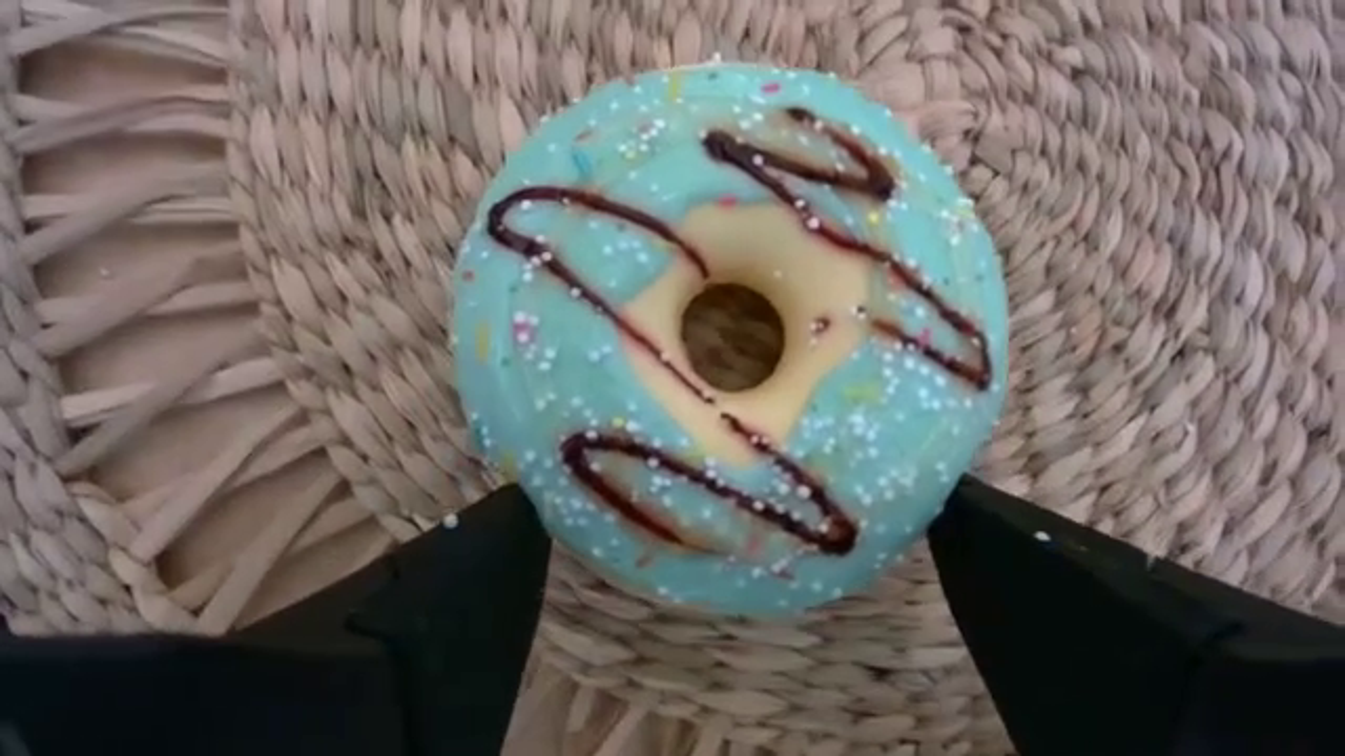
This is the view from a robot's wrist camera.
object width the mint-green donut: 7.3 cm.
